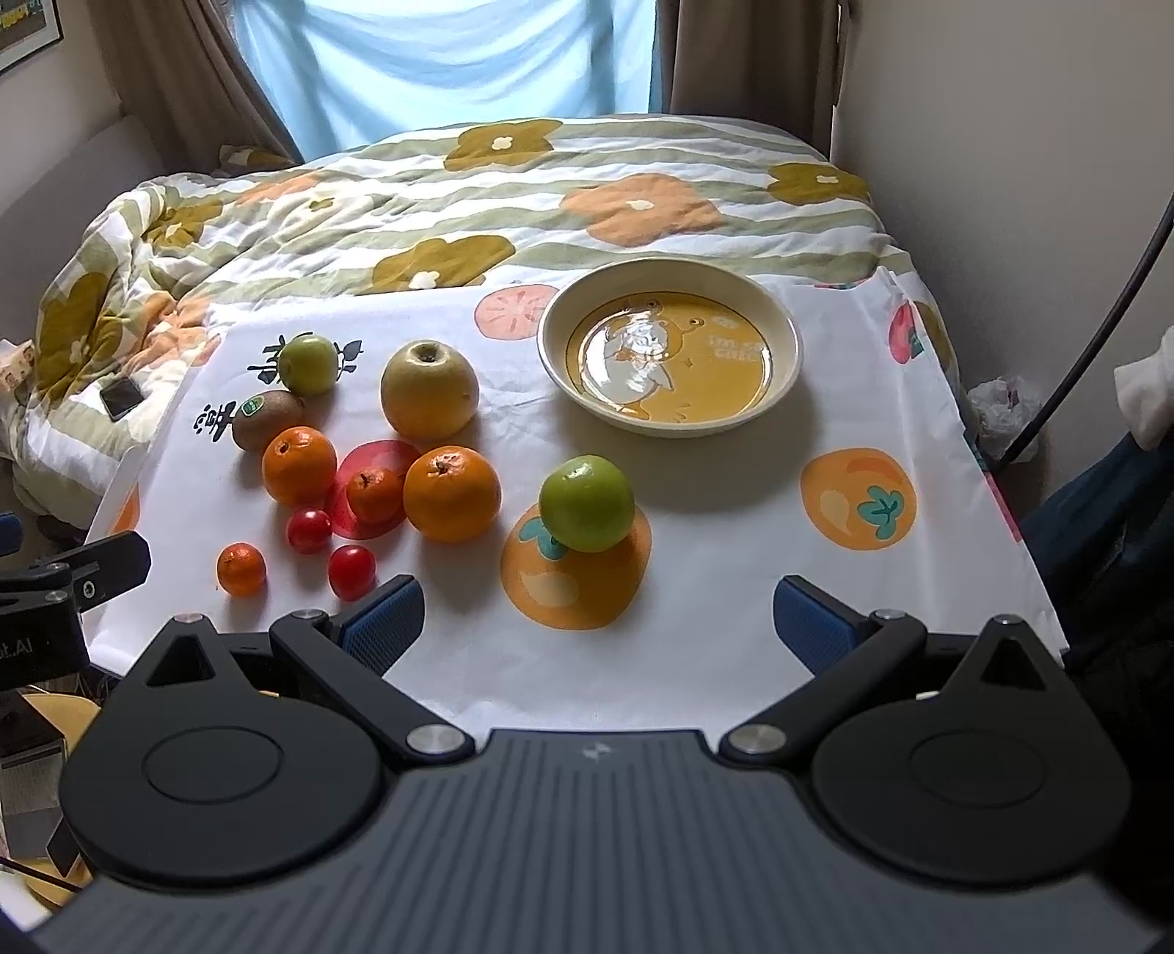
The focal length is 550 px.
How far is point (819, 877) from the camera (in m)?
0.034
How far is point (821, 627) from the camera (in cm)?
10.3
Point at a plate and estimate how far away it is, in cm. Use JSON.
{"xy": [786, 346], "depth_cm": 39.1}
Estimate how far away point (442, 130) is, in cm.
120.1
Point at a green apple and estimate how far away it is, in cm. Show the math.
Position in the image: (585, 501)
Opposite edges: (563, 464), (611, 548)
Size in pixels = sqrt((611 - 563)**2 + (548 - 464)**2) = 97 px
Physical size ~ 5.4 cm
Depth = focal length * physical size / size in pixels = 550 * 5.4 / 97 = 30.6 cm
